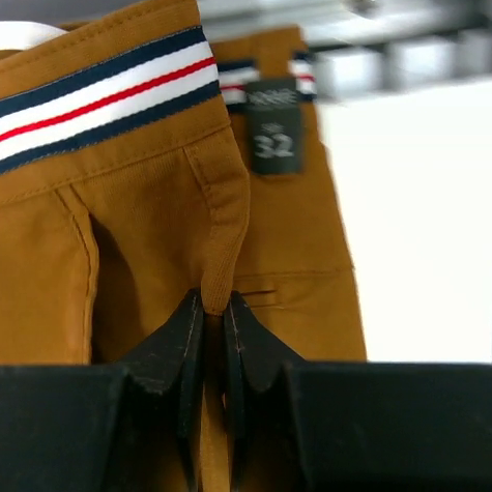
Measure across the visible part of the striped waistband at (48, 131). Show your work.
Actual size ≈ 2.3 cm
Edges: (33, 90), (57, 154)
Size in the image = √((57 − 33)² + (154 − 90)²) = 68 px
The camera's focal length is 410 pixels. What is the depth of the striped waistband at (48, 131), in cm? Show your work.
Depth = focal length × actual size ÷ size in the image = 410 × 2.3 ÷ 68 = 13.9 cm
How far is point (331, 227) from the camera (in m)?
0.151
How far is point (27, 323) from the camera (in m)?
0.158
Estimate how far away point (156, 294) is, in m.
0.151
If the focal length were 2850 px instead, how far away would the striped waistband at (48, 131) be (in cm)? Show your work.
Depth = focal length × actual size ÷ size in the image = 2850 × 2.3 ÷ 68 = 96.4 cm
